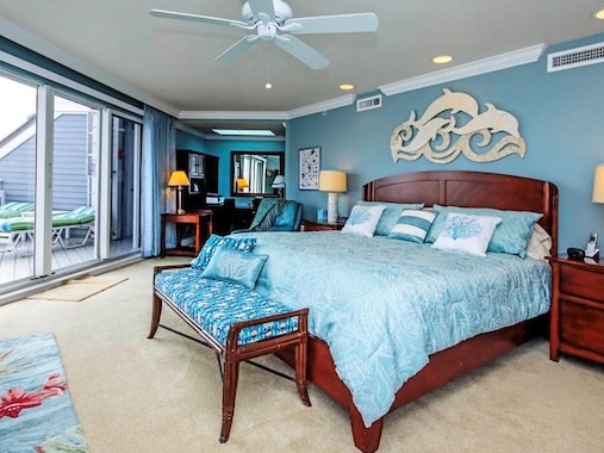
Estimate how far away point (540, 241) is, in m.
2.963
